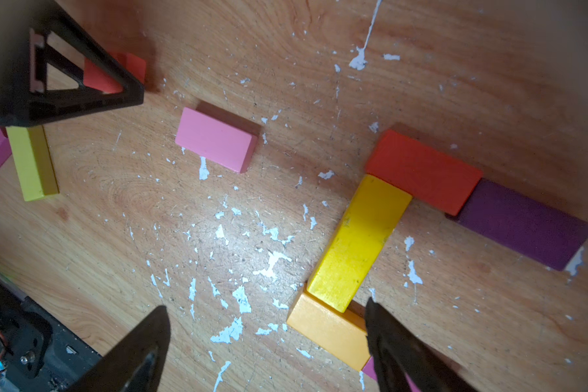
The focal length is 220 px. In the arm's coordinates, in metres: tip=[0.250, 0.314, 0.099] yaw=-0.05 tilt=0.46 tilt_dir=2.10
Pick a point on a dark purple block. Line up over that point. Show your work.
Dark purple block: pixel (520, 224)
Spot straight below the gripper: (296, 250)
Error right in the picture ~ 0.132 m
Error up in the picture ~ 0.032 m
Picture right, in the arm's axes = (cos(yaw), sin(yaw)) = (cos(-0.05), sin(-0.05)) = (0.999, -0.050)
Picture up, in the arm's axes = (-sin(yaw), cos(yaw)) = (0.050, 0.999)
Move = error right * picture right + error up * picture up = 0.132 * (0.999, -0.050) + 0.032 * (0.050, 0.999) = (0.133, 0.025) m
New position = tip + move = (0.250, 0.314) + (0.133, 0.025) = (0.383, 0.339) m
Length of the move = sqrt(0.133**2 + 0.025**2) = 0.135 m
Lined up already (within 0.02 m)? 0.135 >= 0.02, so no
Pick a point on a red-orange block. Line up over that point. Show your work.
Red-orange block: pixel (423, 170)
Spot straight below the gripper: (296, 250)
Error right in the picture ~ 0.080 m
Error up in the picture ~ 0.060 m
Picture right, in the arm's axes = (cos(yaw), sin(yaw)) = (cos(-0.05), sin(-0.05)) = (0.999, -0.050)
Picture up, in the arm's axes = (-sin(yaw), cos(yaw)) = (0.050, 0.999)
Move = error right * picture right + error up * picture up = 0.080 * (0.999, -0.050) + 0.060 * (0.050, 0.999) = (0.083, 0.056) m
New position = tip + move = (0.250, 0.314) + (0.083, 0.056) = (0.333, 0.370) m
Length of the move = sqrt(0.083**2 + 0.056**2) = 0.100 m
Lined up already (within 0.02 m)? 0.100 >= 0.02, so no
